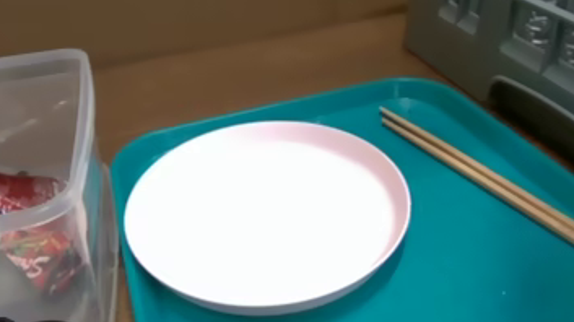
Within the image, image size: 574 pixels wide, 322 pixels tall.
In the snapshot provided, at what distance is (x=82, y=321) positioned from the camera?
264 millimetres

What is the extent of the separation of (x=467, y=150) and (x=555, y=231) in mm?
101

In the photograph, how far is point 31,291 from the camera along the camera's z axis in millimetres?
242

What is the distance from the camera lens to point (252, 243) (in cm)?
34.1

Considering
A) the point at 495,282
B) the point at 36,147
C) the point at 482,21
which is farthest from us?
the point at 482,21

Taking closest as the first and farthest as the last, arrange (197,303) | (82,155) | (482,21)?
(82,155)
(197,303)
(482,21)

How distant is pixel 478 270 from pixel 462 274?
1.0 centimetres

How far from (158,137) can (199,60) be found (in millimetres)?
187

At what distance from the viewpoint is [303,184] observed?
38.7 centimetres

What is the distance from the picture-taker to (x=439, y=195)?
37.8 cm

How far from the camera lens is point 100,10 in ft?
1.820

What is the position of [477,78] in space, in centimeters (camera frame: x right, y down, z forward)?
(17.6, -7.6, 49.0)

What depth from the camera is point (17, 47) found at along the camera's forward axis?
0.546 metres

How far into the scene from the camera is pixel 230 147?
1.346ft

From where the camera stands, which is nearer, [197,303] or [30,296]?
[30,296]

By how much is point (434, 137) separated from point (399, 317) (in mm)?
178

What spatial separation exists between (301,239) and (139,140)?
16.5cm

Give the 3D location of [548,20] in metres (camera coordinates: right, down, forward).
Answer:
(0.201, -0.108, 0.406)

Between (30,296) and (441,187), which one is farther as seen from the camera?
(441,187)

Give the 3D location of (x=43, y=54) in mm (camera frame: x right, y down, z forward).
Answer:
(-165, -72, 355)

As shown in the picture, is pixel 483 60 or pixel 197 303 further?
pixel 483 60

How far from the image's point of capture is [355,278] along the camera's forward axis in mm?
294

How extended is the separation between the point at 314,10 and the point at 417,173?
314 mm
